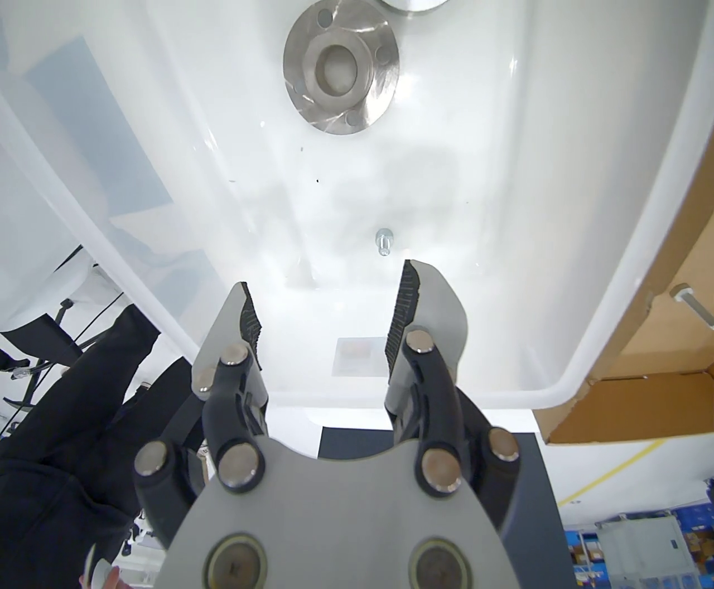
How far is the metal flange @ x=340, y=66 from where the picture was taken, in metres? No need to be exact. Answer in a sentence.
The camera sees the metal flange @ x=340, y=66 at a depth of 0.11 metres.
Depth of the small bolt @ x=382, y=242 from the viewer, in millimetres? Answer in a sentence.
In this image, the depth of the small bolt @ x=382, y=242 is roughly 185 millimetres.
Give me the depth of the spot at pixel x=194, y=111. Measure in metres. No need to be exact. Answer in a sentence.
The spot at pixel x=194, y=111 appears at a camera distance of 0.15 metres.
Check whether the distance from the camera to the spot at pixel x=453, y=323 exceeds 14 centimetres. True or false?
false
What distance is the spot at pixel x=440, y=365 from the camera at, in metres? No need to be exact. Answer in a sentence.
From the lens, the spot at pixel x=440, y=365 is about 0.08 metres away.
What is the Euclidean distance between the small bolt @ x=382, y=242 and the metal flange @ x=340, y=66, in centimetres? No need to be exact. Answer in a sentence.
The direct distance between the small bolt @ x=382, y=242 and the metal flange @ x=340, y=66 works out to 10 centimetres.
